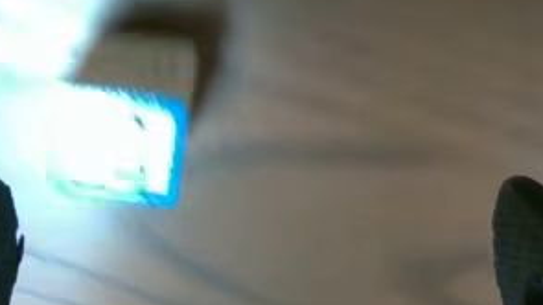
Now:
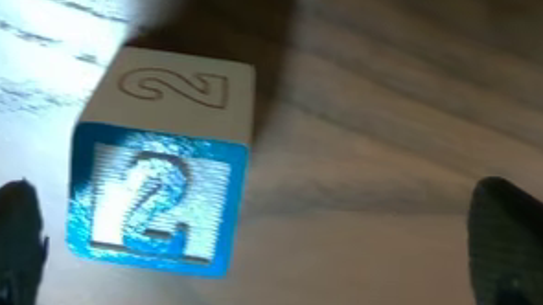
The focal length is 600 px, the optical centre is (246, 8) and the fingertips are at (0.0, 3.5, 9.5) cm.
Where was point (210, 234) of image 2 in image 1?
[164, 175]
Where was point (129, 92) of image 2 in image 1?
[102, 68]
